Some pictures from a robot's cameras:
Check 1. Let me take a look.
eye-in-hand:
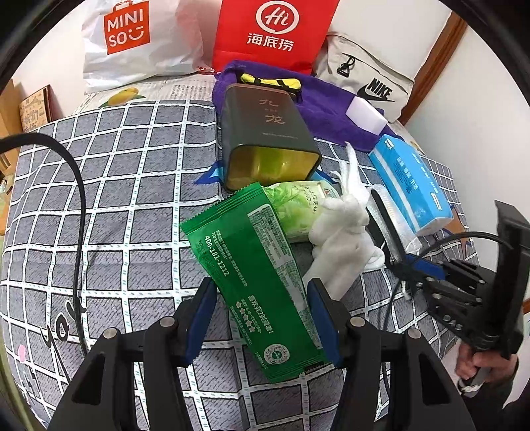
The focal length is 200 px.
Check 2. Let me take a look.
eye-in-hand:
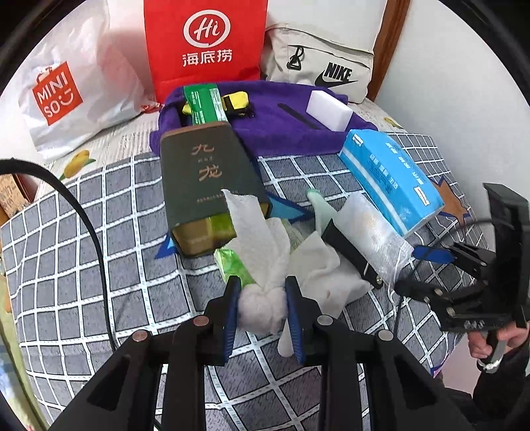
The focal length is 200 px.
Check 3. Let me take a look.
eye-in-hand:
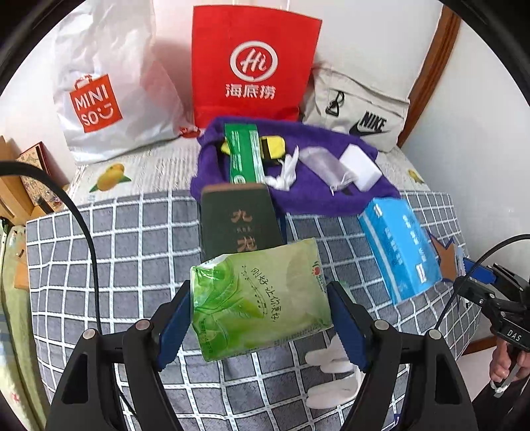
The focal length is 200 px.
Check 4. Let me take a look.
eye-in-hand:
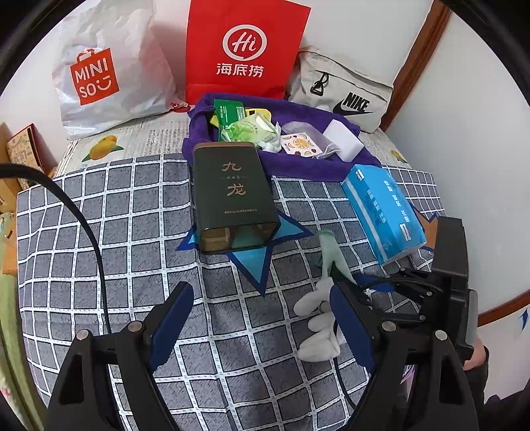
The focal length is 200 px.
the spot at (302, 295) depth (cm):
22.3
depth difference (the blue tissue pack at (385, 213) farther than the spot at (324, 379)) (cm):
7.3
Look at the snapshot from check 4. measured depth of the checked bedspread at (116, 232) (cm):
20.5
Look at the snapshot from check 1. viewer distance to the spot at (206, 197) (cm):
17.7
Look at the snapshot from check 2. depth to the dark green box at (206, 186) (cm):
14.7
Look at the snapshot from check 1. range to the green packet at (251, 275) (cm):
10.8
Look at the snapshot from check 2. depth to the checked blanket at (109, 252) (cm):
16.8
